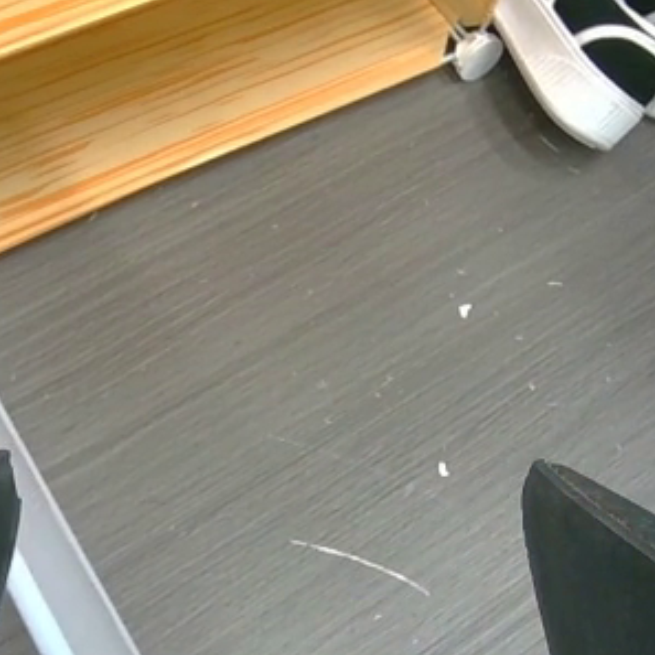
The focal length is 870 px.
Operator: Suppose the image is cut in two down the middle and only the left piece is saved. Is the white sole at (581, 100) in the saved piece?
Robot: No.
Operator: To fix the centring error on the white sole, should the camera be rotated left or right?
Robot: Right.
